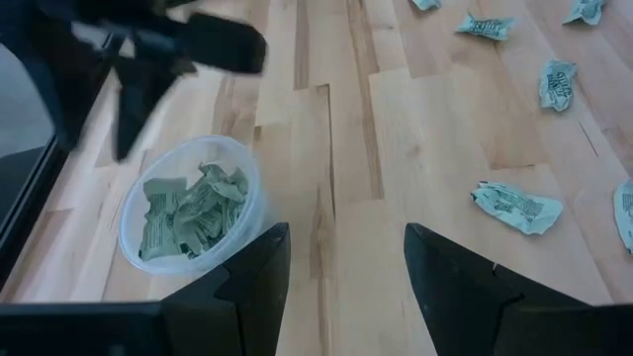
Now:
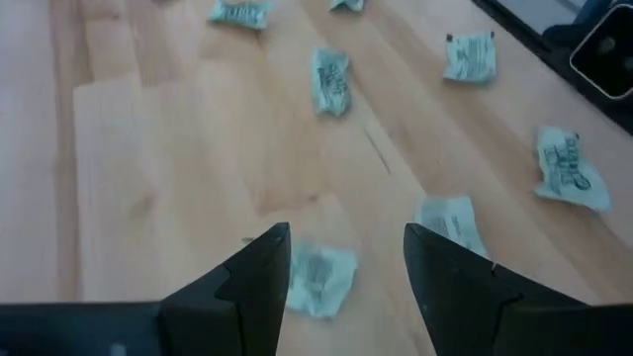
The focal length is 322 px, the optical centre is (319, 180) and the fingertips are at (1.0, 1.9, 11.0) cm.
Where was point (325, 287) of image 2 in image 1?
[536, 218]
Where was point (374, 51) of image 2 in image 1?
[602, 62]
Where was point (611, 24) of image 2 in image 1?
out of view
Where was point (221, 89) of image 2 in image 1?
[466, 84]
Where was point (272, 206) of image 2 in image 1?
[501, 165]
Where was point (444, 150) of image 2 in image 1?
out of view
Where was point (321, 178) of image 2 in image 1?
[540, 153]
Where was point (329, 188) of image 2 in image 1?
[545, 160]
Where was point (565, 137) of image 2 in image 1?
out of view
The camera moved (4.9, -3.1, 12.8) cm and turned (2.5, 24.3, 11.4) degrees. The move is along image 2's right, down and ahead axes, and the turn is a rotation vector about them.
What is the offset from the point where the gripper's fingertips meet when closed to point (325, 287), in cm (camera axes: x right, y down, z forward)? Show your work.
Match in image 1: (536, 218)
Lens distortion: small
Corrected for the turn = (536, 218) rotated by (-2.5, -24.3, -11.4) degrees = (379, 201)
Parallax in y = 201 - 287 = -86 px
Pixels from centre = 201 - 180 = 21 px
Depth = (focal length * move down - pixels from centre * move ahead) / parallax = (322 * (-3.1) - 21 * 12.8) / (-86) = (-998.2 - 268.8) / (-86) = -1267 / (-86) = 14.7 cm
Right of the camera = (x - centre x) * depth / focal length = (325 - 319) * 14.7 / 322 = 0.3 cm
Down from the camera = (y - centre y) * depth / focal length = (287 - 180) * 14.7 / 322 = 4.9 cm
Offset = (right, down, depth) - fingertips = (0.3, 4.9, 14.7) - (1.0, 1.9, 11.0) = (-0.7, 3.0, 3.7) cm
Would closing now pinch that exact spot? no
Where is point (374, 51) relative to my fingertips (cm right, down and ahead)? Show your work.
Match in image 1: (602, 62)
Lens distortion: small, but there's too little parallax to triangulate reliably
Estimated depth ~ 23.5 cm
Right of the camera = (x - centre x) * depth / focal length = (374 - 319) * 23.5 / 322 = 4.0 cm
Down from the camera = (y - centre y) * depth / focal length = (51 - 180) * 23.5 / 322 = -9.4 cm
Offset = (right, down, depth) - fingertips = (4.0, -9.4, 23.5) - (1.0, 1.9, 11.0) = (3.0, -11.3, 12.5) cm
Would closing now pinch that exact spot? no
